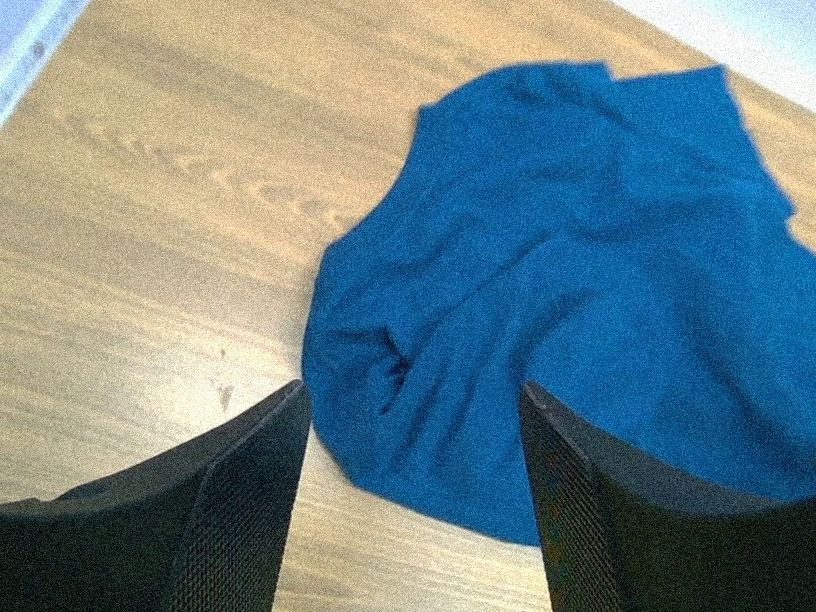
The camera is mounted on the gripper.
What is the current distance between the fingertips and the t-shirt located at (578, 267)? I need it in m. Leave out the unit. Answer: 0.267
